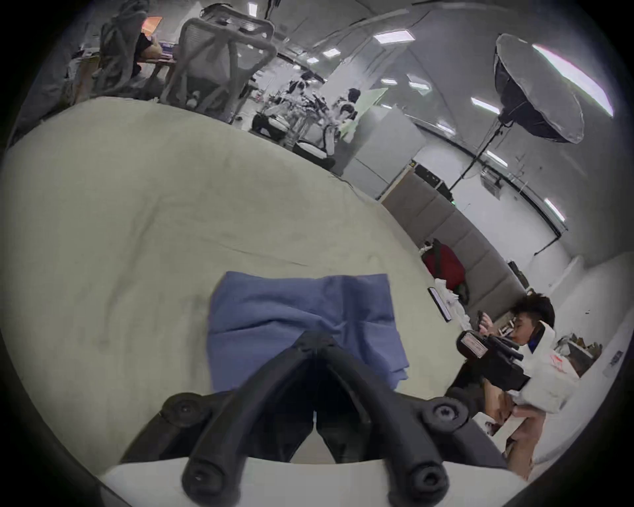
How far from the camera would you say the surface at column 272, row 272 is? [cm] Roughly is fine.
26 centimetres
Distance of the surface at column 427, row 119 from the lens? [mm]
5867 millimetres
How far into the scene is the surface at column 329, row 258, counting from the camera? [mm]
374 millimetres
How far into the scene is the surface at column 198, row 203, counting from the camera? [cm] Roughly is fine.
26 centimetres
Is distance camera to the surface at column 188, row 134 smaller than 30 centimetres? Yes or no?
no
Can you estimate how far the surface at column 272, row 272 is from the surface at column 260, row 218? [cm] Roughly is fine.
12 centimetres
